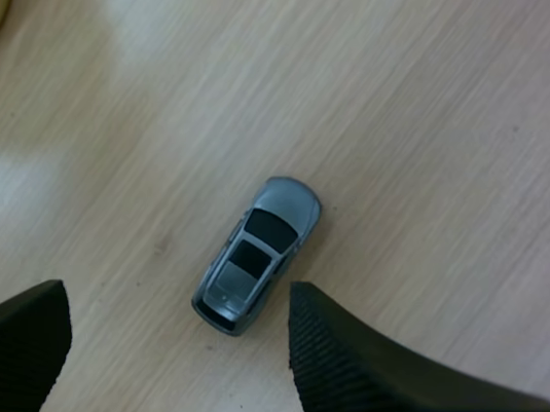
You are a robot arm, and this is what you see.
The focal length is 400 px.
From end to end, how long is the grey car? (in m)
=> 0.066 m
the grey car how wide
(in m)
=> 0.025 m
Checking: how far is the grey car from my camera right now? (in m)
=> 0.151 m
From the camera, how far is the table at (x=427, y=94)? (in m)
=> 0.168 m
